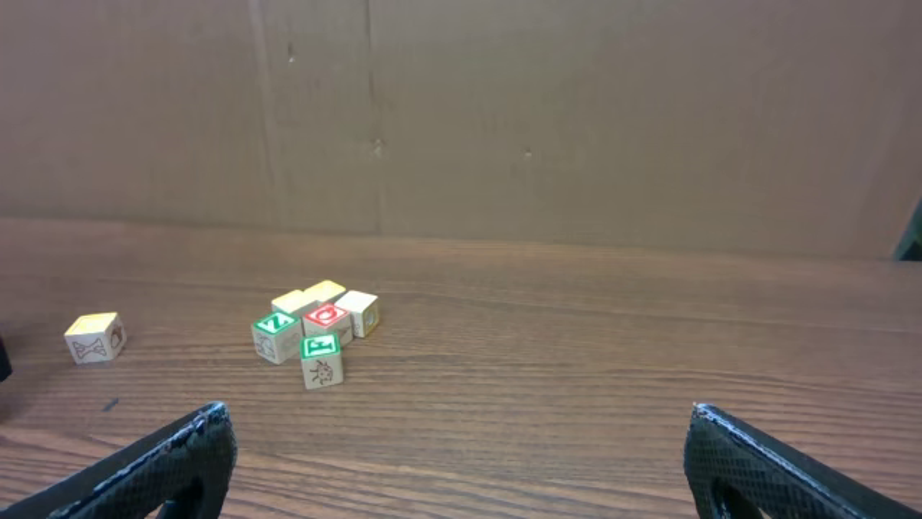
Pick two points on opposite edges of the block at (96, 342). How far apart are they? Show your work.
Real size ≈ 4.1 cm
Edges: (92, 314), (99, 361)
Apparent size = √((99 − 92)² + (361 − 314)²) = 48 px
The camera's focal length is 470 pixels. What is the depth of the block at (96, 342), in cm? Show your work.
Distance from the camera = focal length × real size ÷ apparent size = 470 × 4.1 ÷ 48 = 40.1 cm
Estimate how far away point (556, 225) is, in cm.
61.9
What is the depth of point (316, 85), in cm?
57.1
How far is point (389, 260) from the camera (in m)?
0.582
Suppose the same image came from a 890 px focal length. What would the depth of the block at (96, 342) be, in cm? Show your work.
Distance from the camera = focal length × real size ÷ apparent size = 890 × 4.1 ÷ 48 = 76.0 cm
